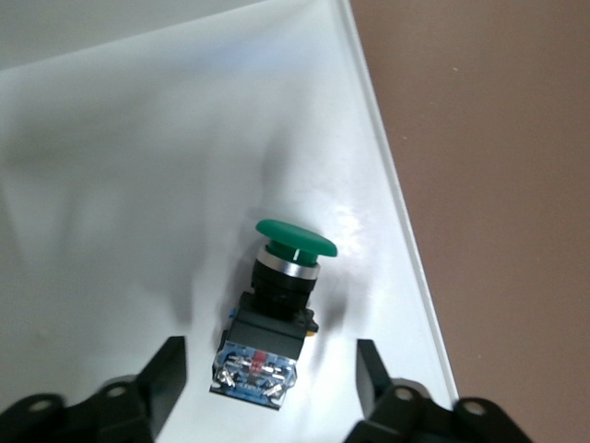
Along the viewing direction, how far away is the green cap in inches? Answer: 6.1in.
